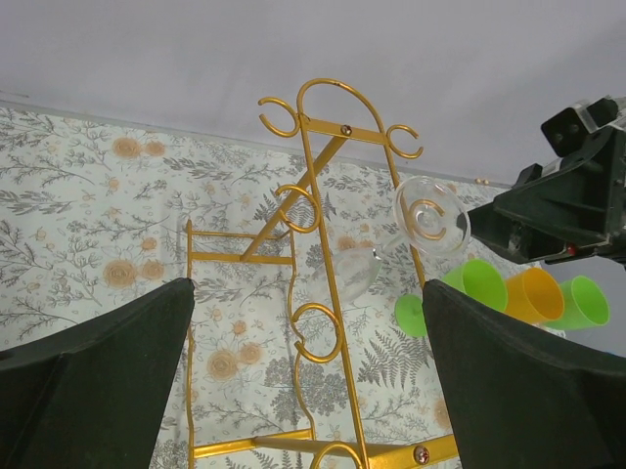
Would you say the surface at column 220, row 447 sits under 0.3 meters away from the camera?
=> Nope.
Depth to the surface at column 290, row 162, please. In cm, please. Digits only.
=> 69.7
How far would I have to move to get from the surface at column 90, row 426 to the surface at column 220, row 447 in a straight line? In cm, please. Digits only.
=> 39.5
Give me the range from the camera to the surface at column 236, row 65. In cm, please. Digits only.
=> 53.3
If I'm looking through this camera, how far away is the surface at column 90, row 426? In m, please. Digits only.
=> 0.082
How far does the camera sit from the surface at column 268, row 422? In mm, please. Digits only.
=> 500
